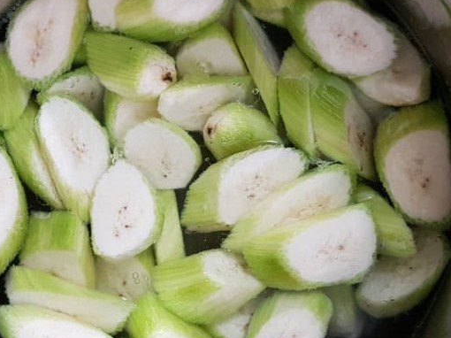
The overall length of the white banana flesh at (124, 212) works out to 0.040 m.
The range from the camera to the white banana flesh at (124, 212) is 0.511 m.
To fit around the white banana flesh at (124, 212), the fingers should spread 0.028 m.
